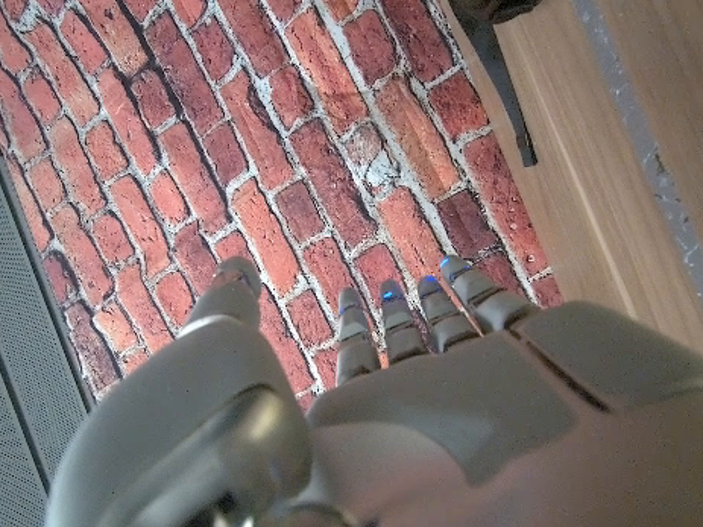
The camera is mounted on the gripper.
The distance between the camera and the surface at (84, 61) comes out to 61 cm.
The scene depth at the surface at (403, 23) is 49 cm.
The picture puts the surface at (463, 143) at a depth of 48 cm.
